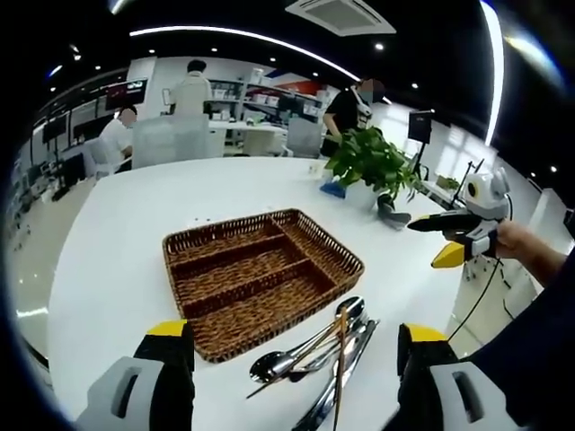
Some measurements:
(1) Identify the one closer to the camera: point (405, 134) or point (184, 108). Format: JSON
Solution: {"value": "point (184, 108)"}
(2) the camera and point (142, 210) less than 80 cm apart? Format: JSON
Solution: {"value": true}
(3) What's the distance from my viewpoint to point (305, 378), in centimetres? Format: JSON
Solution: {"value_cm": 21.7}
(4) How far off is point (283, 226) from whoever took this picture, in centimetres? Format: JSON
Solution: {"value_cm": 50.9}
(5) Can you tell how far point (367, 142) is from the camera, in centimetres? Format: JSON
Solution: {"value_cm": 62.7}
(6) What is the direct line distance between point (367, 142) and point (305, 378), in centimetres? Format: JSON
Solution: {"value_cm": 73.4}
